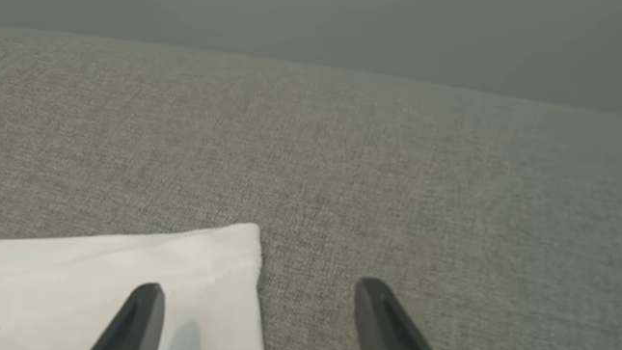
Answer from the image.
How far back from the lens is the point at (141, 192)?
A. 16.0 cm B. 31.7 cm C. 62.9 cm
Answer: A
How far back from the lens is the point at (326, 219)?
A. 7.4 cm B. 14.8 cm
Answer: B
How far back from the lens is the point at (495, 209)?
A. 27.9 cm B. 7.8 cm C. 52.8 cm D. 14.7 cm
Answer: D
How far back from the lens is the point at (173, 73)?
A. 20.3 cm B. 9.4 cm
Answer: A
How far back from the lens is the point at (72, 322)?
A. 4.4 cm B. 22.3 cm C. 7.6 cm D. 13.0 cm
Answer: D
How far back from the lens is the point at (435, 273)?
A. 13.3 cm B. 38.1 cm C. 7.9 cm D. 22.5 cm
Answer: A
